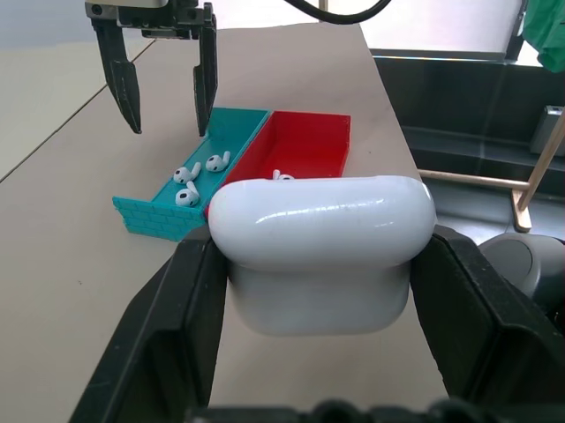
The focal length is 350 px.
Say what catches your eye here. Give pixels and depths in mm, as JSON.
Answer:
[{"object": "white case", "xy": [322, 250], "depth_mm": 75}]

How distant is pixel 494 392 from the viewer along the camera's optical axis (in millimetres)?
65

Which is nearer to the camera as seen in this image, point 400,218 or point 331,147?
point 400,218

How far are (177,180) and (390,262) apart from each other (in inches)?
9.59

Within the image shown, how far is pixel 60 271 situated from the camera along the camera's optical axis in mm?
235

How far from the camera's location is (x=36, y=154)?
0.37 metres

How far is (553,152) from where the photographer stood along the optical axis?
1.13m

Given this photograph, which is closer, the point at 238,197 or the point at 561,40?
the point at 238,197

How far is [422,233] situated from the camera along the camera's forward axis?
75 mm

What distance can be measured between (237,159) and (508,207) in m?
1.38

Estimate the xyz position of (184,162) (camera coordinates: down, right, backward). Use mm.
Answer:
(-48, -91, -323)

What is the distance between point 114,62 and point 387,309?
25.3 centimetres

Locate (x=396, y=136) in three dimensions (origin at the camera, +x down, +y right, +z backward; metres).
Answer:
(-0.076, 0.112, -0.337)

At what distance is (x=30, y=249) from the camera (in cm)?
25.4

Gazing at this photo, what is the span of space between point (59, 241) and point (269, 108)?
253 mm

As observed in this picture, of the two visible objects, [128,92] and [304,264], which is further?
[128,92]

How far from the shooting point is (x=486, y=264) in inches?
2.72

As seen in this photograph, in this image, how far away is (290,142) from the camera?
334 mm
